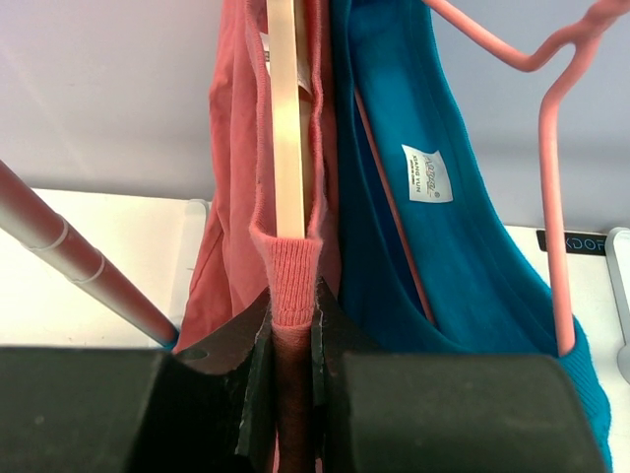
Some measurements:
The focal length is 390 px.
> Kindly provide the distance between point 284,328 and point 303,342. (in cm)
0.6 centimeters.
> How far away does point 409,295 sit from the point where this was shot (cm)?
21.0 centimeters.
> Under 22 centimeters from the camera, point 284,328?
Yes.
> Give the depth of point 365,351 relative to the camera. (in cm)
7.9 centimeters.
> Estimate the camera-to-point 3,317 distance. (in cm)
45.4 centimeters.
